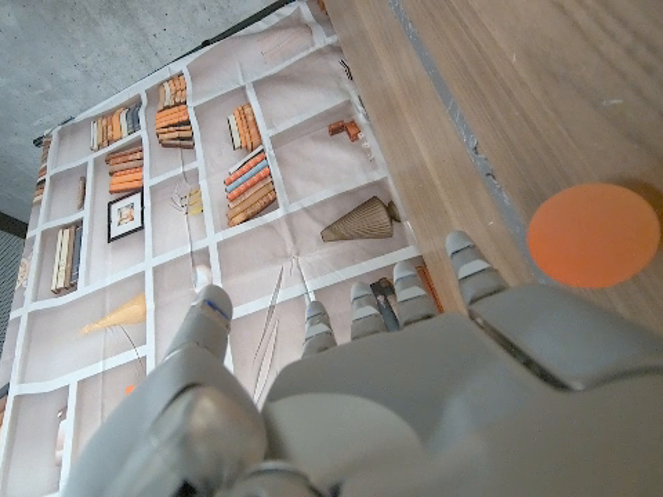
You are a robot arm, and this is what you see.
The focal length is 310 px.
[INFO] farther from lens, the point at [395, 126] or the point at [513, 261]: point at [395, 126]
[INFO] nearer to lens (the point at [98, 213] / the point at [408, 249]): point at [408, 249]
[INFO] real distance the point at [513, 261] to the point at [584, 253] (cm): 11.2
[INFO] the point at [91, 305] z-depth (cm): 56.7
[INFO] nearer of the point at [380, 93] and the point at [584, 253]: point at [584, 253]
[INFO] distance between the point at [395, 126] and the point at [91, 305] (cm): 64.0
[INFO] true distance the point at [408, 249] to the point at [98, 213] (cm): 68.8
